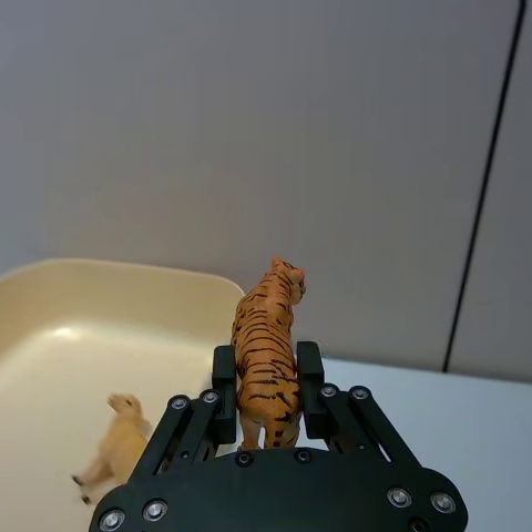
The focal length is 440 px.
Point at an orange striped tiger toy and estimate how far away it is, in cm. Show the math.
Pixel: (266, 338)
Edges: (233, 352), (293, 354)
Size in the image = √((293 - 233)² + (354 - 352)²) = 60 px
True size ≈ 2.3 cm
Distance from the camera = focal length × true size / size in the image = 440 × 2.3 / 60 = 16.9 cm
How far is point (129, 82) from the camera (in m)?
0.326
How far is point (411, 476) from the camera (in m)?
0.108
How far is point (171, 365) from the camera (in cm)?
40.5
